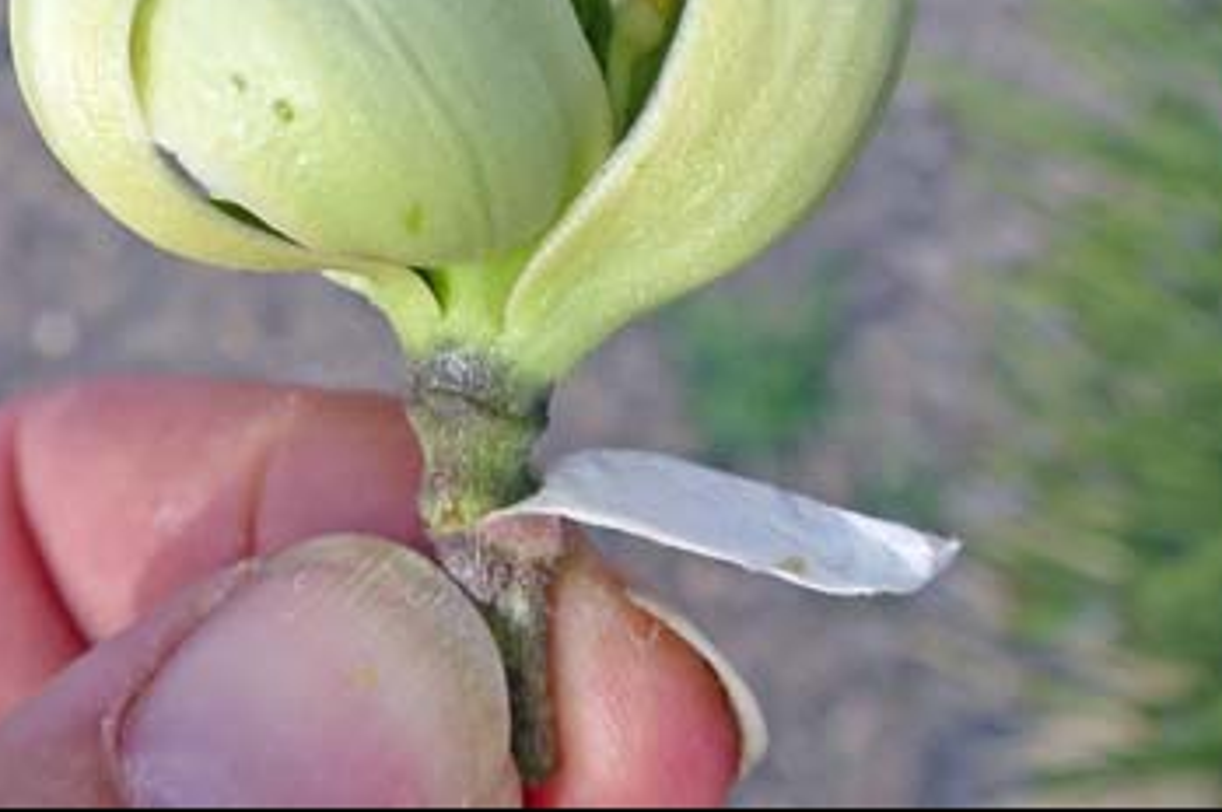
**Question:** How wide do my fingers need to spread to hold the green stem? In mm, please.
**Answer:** 5 mm

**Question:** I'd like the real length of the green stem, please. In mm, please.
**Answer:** 18 mm

